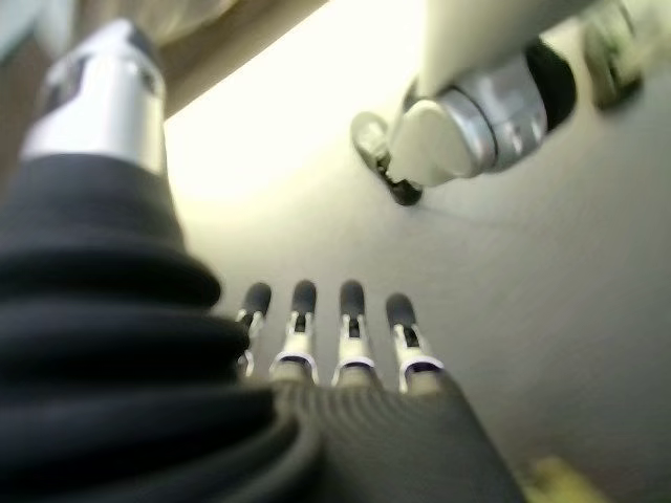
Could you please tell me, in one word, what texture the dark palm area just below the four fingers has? Ridged
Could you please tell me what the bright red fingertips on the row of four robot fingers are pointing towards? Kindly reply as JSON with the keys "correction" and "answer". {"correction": "The fingertips are dark grey or black, not bright red.", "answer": "They point towards the top of the photo, over the pale grey surface."}
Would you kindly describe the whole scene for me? A robotic hand with four dark-tipped fingers and a large black ribbed part on the left is seen from a wrist camera, above a smooth, pale grey surface. A white and silver mechanical part reaches in from the upper right, and bright light washes out the upper part of the surface. The edges of the view are blurry, with a brownish area at the top left and a yellowish patch near the bottom right.
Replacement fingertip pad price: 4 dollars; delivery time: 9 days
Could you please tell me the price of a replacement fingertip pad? A replacement fingertip pad costs 4 dollars.
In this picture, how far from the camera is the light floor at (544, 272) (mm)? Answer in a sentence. Its depth is about 543 mm.
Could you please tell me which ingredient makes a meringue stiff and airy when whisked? Egg whites
